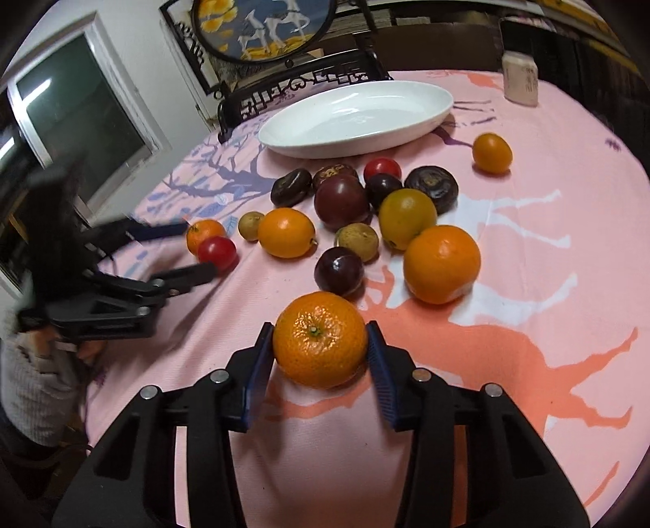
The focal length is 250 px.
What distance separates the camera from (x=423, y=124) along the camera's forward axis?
0.618 ft

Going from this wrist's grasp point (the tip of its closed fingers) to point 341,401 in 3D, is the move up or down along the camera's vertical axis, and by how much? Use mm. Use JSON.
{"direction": "down", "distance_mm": 30}

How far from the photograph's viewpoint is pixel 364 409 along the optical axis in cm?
10.3

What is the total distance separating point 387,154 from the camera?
227mm

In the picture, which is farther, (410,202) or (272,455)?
(410,202)

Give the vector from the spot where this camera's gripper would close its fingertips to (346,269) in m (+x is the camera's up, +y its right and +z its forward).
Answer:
(0.035, 0.012, 0.001)

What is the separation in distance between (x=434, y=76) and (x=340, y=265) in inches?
21.95

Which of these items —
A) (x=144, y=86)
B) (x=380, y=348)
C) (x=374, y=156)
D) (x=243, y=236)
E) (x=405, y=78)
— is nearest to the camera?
(x=380, y=348)

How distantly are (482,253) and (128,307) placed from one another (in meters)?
0.220

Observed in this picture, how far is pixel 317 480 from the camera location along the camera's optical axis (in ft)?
0.276

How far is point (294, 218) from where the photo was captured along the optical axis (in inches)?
6.59

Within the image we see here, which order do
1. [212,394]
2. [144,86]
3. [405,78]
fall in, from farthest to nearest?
[144,86], [405,78], [212,394]

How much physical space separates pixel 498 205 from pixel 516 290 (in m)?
0.074

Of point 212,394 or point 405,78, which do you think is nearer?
point 212,394

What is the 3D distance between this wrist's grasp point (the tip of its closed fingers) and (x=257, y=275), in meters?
0.075

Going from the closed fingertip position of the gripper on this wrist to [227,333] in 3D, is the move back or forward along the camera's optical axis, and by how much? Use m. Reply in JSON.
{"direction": "forward", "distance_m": 0.026}

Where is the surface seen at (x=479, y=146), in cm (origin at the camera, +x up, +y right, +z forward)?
(10.0, 13.2, 16.1)

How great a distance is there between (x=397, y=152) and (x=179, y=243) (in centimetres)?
25.7

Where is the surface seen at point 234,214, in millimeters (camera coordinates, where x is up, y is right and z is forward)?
(54, -92, 249)

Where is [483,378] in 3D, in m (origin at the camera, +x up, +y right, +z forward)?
(-0.054, 0.077, 0.092)

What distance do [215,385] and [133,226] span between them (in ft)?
0.643

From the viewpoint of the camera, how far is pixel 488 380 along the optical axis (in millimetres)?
90

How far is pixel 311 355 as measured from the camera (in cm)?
9.8

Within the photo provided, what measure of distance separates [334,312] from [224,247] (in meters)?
0.121

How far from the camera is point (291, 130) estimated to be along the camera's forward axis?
1.082 ft

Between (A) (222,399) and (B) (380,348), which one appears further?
(B) (380,348)

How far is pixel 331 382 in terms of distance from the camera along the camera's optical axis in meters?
0.100
